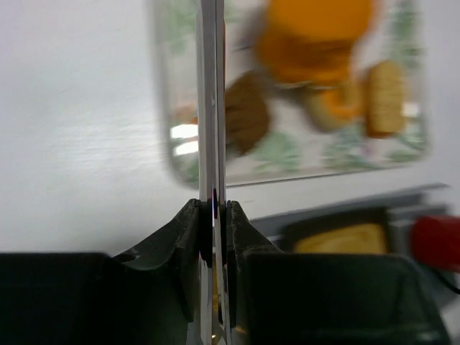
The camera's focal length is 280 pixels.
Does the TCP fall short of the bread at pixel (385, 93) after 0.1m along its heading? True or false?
True.
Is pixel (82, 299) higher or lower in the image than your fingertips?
Lower.
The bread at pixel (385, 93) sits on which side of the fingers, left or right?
Right.
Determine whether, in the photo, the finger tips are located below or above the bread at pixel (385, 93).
Below.
